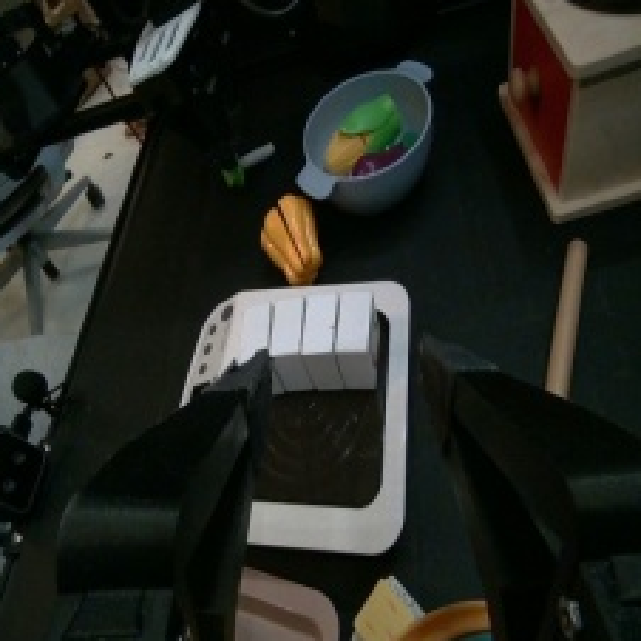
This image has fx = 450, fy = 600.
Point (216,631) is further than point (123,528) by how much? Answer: Estimated 28 mm.
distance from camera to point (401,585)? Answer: About 246 mm from the camera.
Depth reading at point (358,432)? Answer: Depth: 295 mm.
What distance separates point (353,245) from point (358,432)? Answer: About 153 mm, straight-line.
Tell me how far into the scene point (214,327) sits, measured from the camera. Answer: It's roughly 381 mm from the lens.
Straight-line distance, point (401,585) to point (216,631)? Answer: About 171 mm apart.
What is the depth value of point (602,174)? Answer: Looks like 338 mm.
